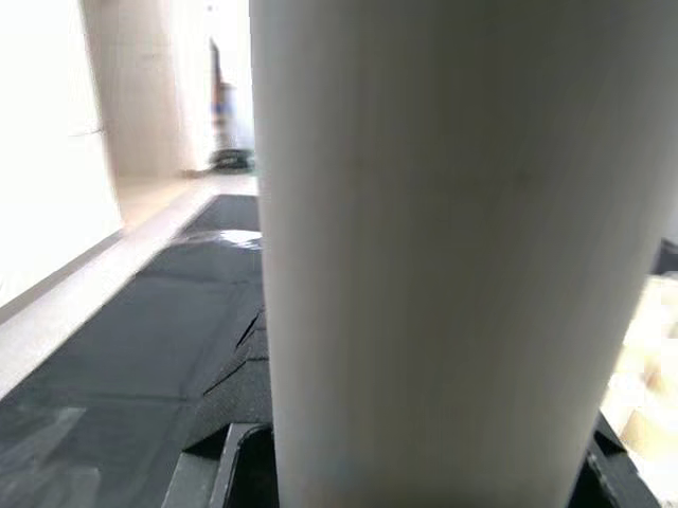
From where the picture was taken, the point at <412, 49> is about 3.8cm away.
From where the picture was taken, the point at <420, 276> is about 4.6cm away.
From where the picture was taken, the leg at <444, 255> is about 4.4cm away.
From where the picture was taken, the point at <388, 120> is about 4.1cm away.
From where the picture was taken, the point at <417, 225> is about 4.4cm away.
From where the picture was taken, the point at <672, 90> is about 4.0cm away.
